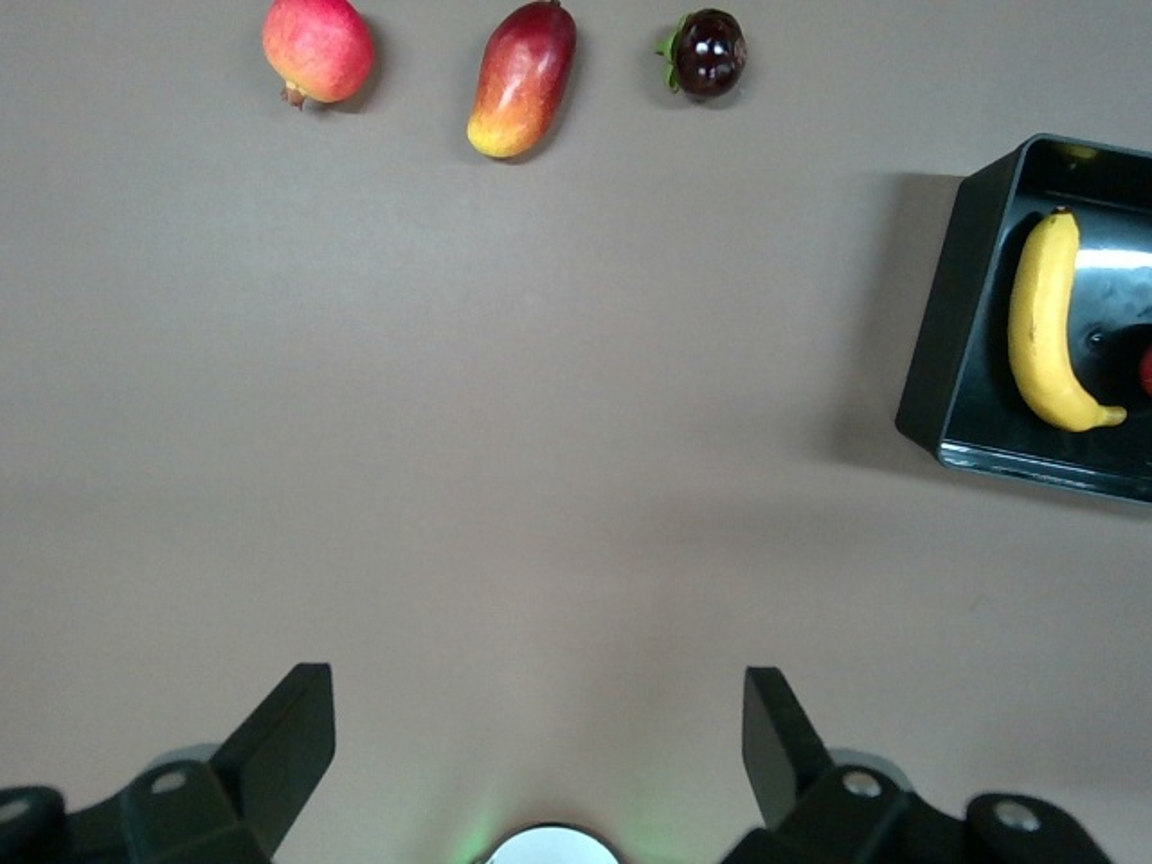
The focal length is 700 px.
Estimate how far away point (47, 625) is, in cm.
67.9
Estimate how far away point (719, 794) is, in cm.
69.2
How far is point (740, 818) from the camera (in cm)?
69.6
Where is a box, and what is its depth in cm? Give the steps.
Position in the image: (935, 342)
Edges: (1020, 477), (1081, 141)
Size in pixels = sqrt((1081 - 1020)^2 + (477 - 141)^2) = 341 px
True size ≈ 28.1 cm
Distance = focal length * true size / size in pixels = 700 * 28.1 / 341 = 57.7 cm
